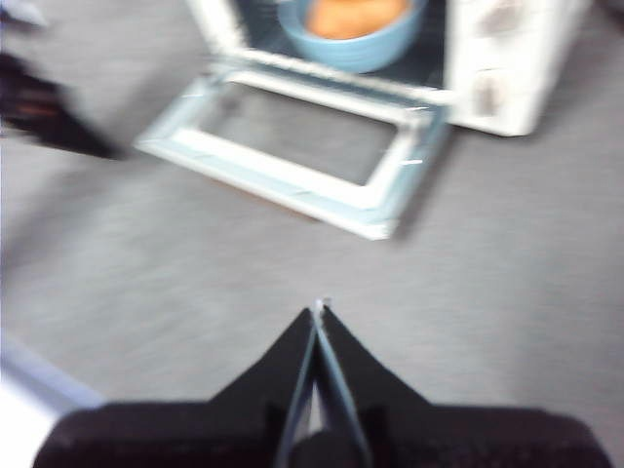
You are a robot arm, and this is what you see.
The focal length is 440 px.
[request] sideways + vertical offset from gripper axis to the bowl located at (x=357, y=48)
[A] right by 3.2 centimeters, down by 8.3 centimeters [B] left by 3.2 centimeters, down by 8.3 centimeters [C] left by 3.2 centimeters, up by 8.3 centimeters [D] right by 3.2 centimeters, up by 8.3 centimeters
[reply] D
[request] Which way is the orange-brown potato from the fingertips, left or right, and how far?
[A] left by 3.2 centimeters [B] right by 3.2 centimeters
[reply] B
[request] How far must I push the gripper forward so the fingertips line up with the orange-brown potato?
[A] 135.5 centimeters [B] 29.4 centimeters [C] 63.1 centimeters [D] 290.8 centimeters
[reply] B
